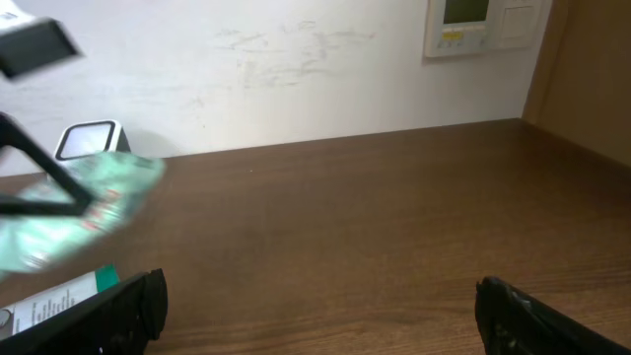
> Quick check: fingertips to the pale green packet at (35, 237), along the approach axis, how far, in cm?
9.8 centimetres
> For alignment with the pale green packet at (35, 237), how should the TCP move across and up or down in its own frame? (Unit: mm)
left 181 millimetres / down 51 millimetres
